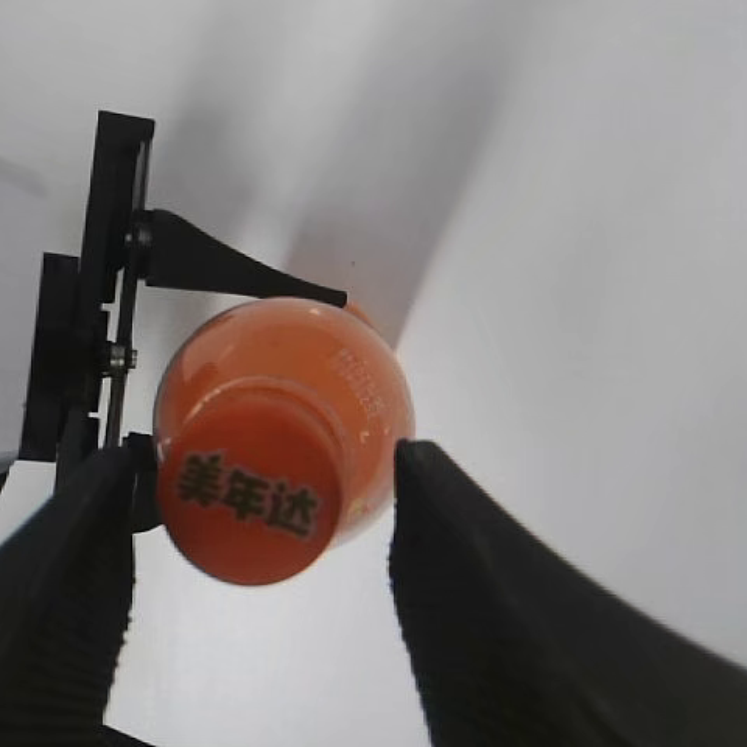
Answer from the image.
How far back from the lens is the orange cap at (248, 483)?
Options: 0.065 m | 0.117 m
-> 0.117 m
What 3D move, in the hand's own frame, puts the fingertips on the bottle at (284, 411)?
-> Right by 0.003 m, up by 0.014 m, forward by 0.004 m.
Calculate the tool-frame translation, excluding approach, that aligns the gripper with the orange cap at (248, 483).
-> Left by 0.002 m, up by 0.005 m.
